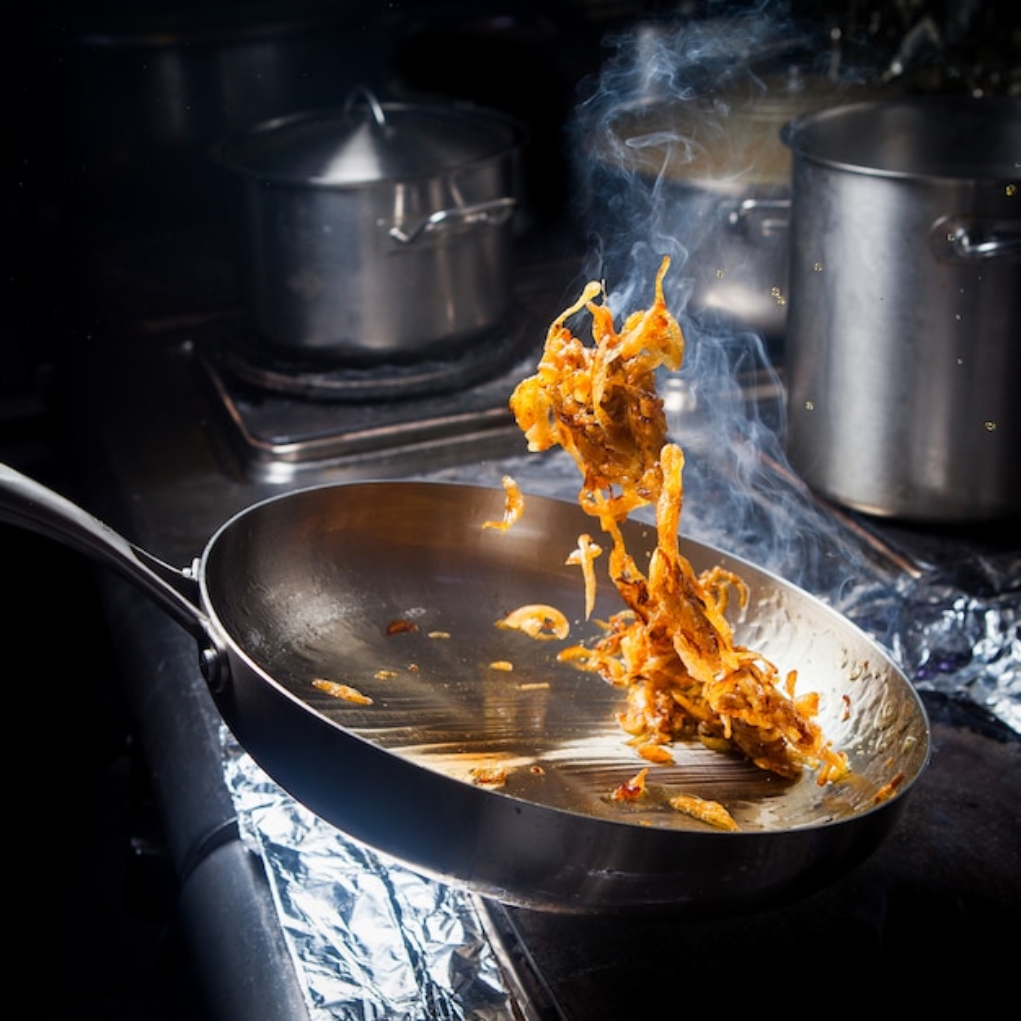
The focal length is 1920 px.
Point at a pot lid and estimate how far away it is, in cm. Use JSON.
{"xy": [367, 142], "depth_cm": 178.8}
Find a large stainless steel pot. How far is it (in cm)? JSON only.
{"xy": [909, 307], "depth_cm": 147.0}
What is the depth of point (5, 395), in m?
2.16
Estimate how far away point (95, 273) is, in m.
2.16
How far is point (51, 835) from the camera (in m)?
2.09
